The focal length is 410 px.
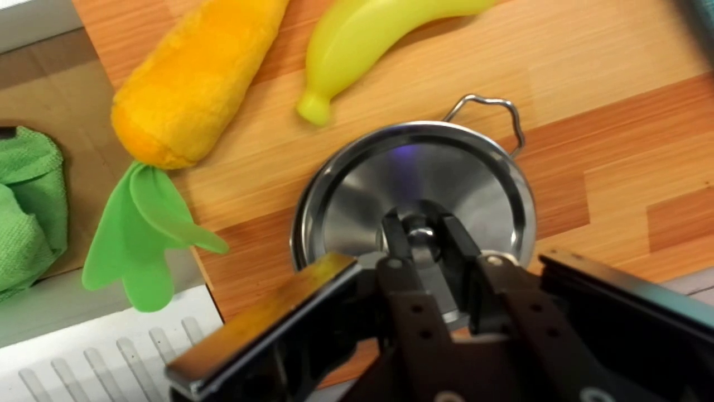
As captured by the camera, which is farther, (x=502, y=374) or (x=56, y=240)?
(x=56, y=240)

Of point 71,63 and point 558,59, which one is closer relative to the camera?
point 558,59

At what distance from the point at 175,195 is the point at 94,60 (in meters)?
0.133

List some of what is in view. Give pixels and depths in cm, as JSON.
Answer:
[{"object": "silver lid", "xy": [413, 179], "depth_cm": 17.4}, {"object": "wooden worktop", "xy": [591, 62], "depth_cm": 19.3}]

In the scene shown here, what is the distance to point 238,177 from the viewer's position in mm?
200

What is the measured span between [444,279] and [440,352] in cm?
7.9

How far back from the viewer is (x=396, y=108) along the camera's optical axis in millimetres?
194

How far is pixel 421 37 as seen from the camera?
0.185m

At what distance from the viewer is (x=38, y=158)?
270mm

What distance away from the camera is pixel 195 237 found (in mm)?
175

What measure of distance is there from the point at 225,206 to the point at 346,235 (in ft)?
0.217

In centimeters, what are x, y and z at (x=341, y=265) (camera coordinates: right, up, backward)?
(-0.5, -1.9, -12.2)

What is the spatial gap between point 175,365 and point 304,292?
0.119ft

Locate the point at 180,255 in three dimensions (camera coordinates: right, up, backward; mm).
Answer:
(-93, -28, -216)

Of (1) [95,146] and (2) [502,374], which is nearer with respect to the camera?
(2) [502,374]

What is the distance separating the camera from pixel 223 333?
9.5cm

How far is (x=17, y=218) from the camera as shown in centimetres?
24.0

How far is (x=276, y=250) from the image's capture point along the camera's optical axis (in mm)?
213
